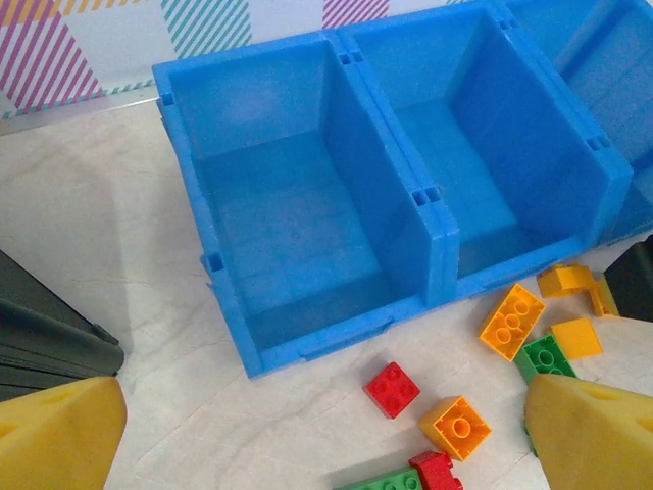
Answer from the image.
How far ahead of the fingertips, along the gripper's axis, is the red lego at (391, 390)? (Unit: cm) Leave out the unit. 16.5
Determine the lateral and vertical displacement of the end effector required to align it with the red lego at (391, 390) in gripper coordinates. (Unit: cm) 5.5 right; 16.8 down
